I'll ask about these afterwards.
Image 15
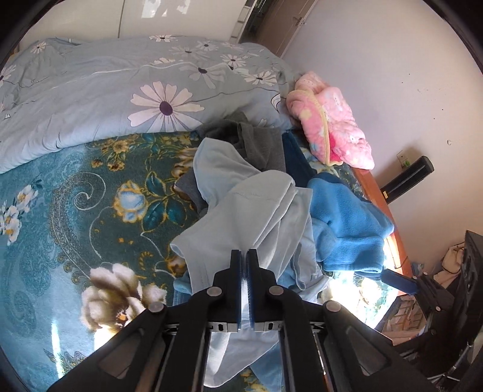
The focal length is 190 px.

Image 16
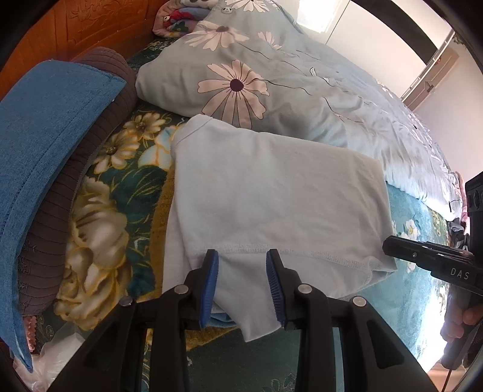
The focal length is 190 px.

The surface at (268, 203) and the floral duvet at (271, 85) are 25.3 centimetres apart.
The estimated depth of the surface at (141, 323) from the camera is 6.0 centimetres.
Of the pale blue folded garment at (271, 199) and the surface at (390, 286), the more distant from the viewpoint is the surface at (390, 286).
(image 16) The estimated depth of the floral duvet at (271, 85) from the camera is 27.6 centimetres.
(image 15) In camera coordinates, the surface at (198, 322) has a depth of 6.3 centimetres.
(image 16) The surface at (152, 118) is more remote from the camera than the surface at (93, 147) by 7.5 centimetres.
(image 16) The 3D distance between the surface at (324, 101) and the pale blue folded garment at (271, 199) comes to 29.9 centimetres.
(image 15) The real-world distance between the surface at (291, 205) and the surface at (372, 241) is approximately 24.1 centimetres.
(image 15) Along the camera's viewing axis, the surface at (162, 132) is 39.7 centimetres out.
